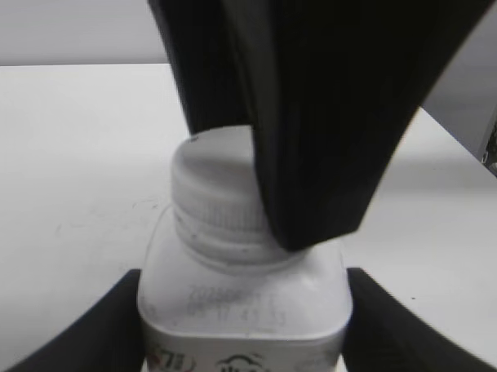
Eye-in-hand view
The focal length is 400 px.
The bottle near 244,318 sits 2.6 cm from the gripper's fingertips.
